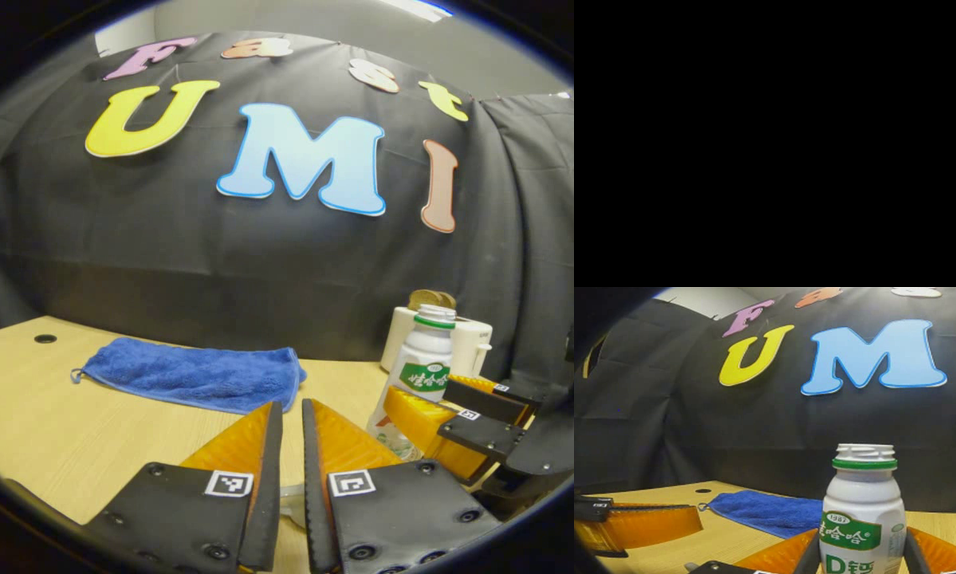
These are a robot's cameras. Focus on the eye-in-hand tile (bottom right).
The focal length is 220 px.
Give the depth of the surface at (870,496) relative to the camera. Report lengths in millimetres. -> 98 mm
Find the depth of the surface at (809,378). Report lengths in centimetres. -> 58.3 cm
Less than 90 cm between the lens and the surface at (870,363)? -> Yes
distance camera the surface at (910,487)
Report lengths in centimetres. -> 37.6 cm
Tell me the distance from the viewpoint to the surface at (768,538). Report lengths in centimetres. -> 31.5 cm
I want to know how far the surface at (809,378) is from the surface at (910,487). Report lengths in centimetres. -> 42.0 cm
